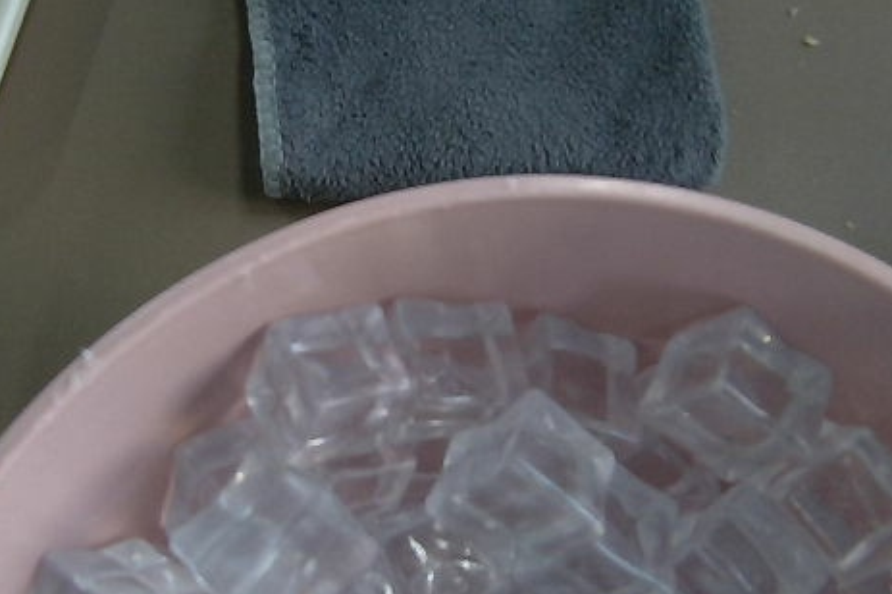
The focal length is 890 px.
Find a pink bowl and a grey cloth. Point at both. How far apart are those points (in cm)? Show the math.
Pink bowl: pixel (632, 259), depth ≈ 14.9 cm
Grey cloth: pixel (444, 33), depth ≈ 23.8 cm
Gap across the image ≈ 7.4 cm
Depth gap = 23.8 − 14.9 = 8.9 cm
Straight-line distance = √(gap across the image² + depth gap²) = √(7.4² + 8.9²) = 11.6 cm
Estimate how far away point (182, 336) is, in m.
0.136
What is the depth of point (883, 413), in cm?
15.3
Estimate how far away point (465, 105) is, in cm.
23.2
